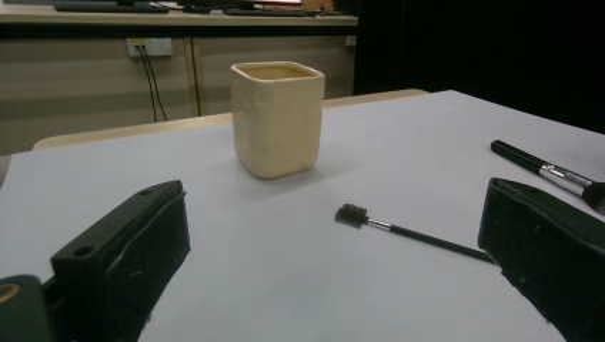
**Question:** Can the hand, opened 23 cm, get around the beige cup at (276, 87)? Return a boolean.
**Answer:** True

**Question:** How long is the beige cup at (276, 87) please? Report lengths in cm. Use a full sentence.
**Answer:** Measured along its longest side, the beige cup at (276, 87) is about 13.4 cm.

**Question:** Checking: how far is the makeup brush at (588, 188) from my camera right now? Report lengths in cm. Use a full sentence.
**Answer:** From where the picture was taken, the makeup brush at (588, 188) is about 32.7 cm away.

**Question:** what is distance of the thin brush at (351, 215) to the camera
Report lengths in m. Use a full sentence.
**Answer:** From the viewpoint of this photo, the thin brush at (351, 215) is 0.286 m away.

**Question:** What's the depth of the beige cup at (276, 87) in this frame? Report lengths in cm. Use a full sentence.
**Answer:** The distance between the lens and the beige cup at (276, 87) is 28.4 cm.

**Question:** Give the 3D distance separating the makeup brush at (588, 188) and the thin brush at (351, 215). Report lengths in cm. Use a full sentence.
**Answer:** Going straight from the makeup brush at (588, 188) to the thin brush at (351, 215) covers 26.3 cm.

